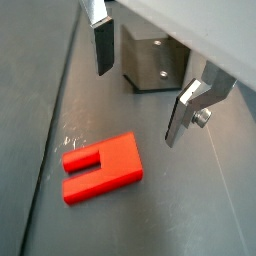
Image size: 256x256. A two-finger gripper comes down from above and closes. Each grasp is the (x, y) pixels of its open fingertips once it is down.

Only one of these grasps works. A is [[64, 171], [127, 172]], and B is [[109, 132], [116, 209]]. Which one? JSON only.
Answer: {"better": "B", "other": "finger_hits_object"}

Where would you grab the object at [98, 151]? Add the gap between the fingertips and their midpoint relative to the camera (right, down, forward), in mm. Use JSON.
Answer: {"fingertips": [[98, 140], [107, 204]], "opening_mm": 74, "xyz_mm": [-31, 42, 216]}

